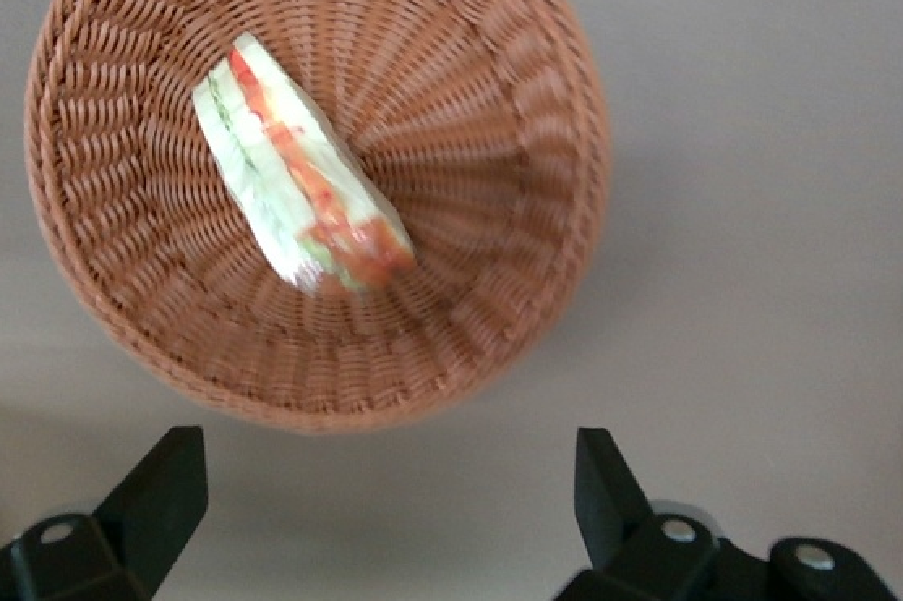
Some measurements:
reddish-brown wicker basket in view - yep
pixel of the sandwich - column 302, row 187
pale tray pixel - not in frame
